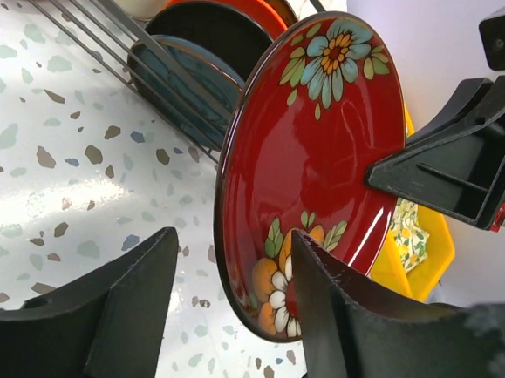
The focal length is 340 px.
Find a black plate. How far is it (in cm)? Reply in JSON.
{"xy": [213, 25], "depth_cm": 28.9}
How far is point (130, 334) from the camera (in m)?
0.091
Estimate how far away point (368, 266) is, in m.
0.215
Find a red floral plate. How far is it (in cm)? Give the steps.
Position in the image: (319, 113)
Edges: (285, 340), (331, 12)
Span in the image = sqrt((331 - 285)**2 + (340 - 12)**2) = 331 px
Physical span ~ 14.8 cm
Distance from the camera = focal length * physical span / span in the image = 340 * 14.8 / 331 = 15.2 cm
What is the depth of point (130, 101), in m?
0.353
